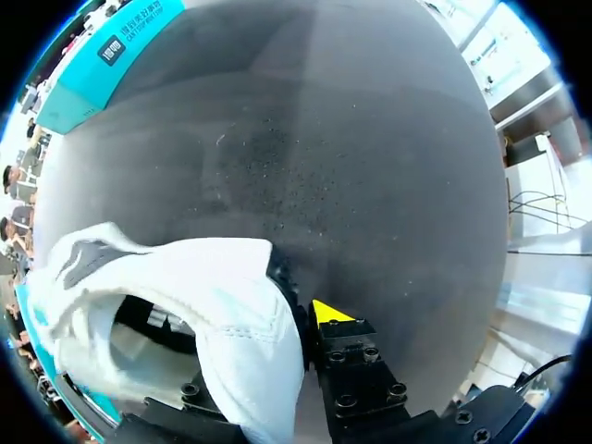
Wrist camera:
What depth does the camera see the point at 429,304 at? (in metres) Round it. ~0.14 metres
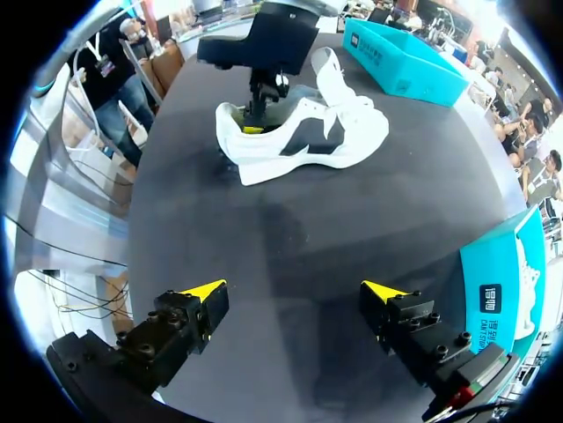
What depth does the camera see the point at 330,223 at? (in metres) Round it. ~0.27 metres
